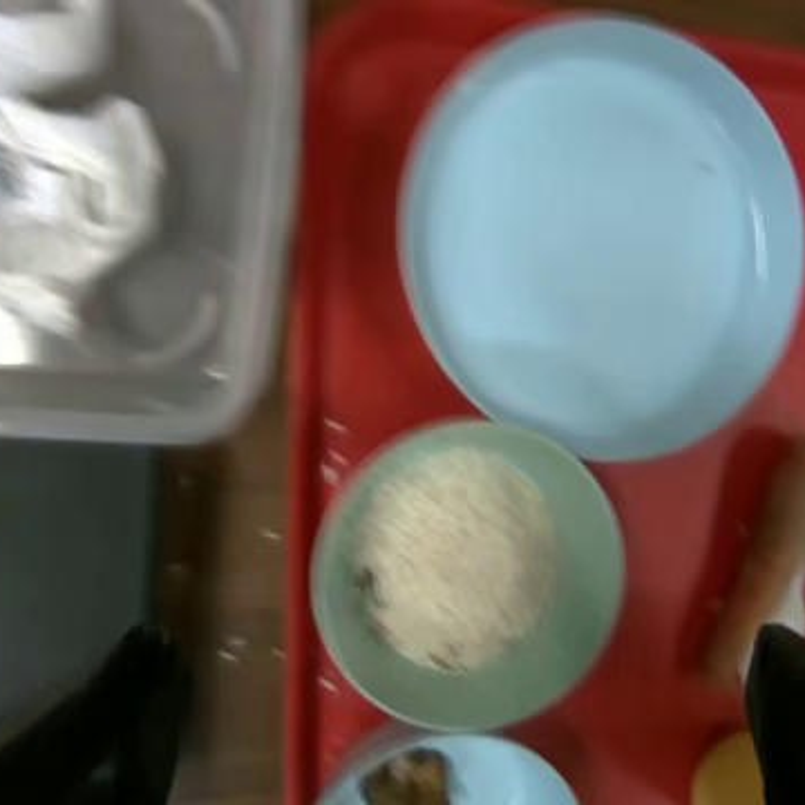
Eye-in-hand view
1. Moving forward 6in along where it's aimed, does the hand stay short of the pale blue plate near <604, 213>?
Yes
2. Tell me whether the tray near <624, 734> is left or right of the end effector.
Right
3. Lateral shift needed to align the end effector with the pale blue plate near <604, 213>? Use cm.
Right: 6.1cm
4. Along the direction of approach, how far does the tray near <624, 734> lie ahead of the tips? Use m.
Approx. 0.171m
